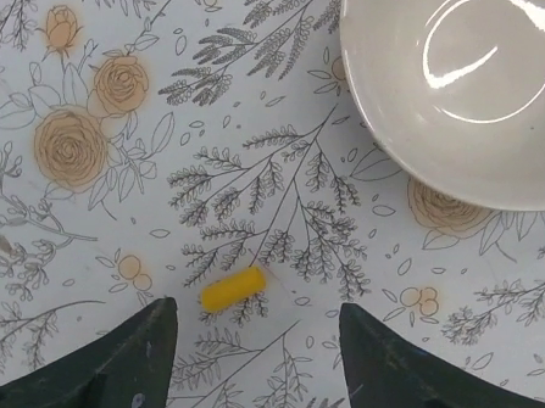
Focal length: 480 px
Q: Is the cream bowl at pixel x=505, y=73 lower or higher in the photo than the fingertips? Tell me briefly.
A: The cream bowl at pixel x=505, y=73 is higher in the photo.
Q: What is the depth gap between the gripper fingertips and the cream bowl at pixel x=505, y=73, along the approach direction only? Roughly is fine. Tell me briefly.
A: 9 cm.
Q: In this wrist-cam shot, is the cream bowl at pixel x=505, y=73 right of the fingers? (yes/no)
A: Yes.
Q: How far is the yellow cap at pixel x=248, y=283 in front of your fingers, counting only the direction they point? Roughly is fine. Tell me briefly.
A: 5 cm in the pointing direction.
